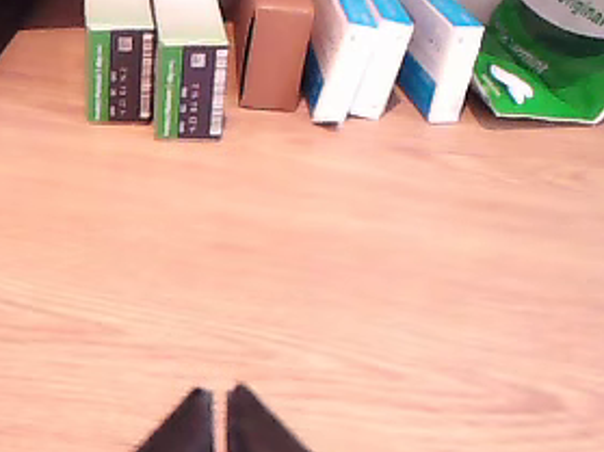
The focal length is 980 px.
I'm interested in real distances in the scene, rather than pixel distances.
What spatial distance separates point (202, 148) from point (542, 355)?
0.603 feet

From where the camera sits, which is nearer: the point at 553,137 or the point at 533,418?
the point at 533,418

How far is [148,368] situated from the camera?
32.4 centimetres

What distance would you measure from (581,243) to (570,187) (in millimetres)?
48

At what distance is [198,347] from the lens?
0.336 m

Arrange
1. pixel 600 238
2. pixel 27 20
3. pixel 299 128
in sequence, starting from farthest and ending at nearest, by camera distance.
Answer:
pixel 27 20
pixel 299 128
pixel 600 238

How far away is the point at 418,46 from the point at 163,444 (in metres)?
0.428

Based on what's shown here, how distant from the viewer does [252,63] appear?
0.484 metres

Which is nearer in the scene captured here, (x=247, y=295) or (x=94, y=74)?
(x=247, y=295)

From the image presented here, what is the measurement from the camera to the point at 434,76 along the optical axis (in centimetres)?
50.0

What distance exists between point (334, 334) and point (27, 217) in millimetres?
136

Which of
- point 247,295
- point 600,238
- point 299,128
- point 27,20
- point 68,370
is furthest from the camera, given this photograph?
point 27,20

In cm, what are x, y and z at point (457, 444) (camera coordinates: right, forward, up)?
(4.8, 31.4, -6.8)

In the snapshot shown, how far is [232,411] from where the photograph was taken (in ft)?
0.406

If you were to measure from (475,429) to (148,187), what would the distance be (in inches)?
7.02

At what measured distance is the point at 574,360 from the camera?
358 millimetres

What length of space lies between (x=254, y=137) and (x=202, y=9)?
69mm

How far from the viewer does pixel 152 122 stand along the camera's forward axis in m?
0.472

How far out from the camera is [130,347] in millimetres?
332

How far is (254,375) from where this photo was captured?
0.328 m

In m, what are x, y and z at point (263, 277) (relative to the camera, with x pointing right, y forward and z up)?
(-0.015, 0.376, -0.020)

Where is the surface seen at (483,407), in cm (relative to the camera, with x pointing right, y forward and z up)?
(5.9, 33.1, -6.0)

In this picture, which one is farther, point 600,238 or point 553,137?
point 553,137
